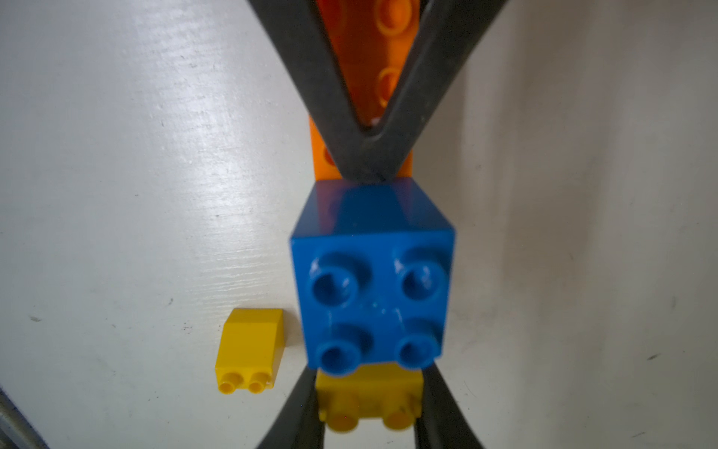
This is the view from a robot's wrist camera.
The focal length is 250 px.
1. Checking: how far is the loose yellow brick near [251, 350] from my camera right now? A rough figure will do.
6 in.
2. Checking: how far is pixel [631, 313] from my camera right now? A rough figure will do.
8 in.
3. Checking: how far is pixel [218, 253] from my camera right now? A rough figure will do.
6 in.
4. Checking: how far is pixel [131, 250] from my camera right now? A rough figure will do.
6 in.
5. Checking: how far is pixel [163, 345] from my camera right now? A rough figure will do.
7 in.
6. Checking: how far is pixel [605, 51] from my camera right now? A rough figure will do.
5 in.
